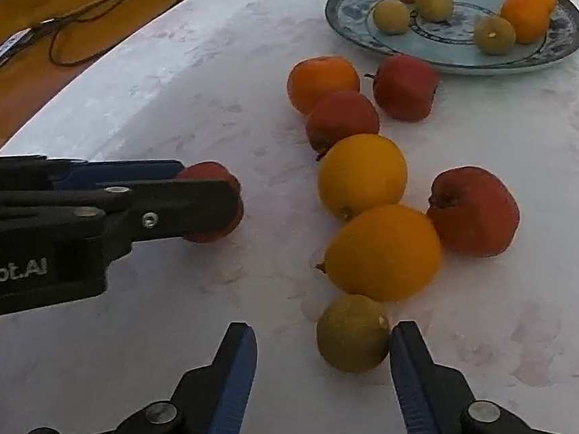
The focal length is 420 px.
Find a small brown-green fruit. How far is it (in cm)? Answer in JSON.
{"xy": [352, 332], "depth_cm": 12.1}
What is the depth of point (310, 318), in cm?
14.9
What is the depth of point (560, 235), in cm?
15.1
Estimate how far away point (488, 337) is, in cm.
13.3
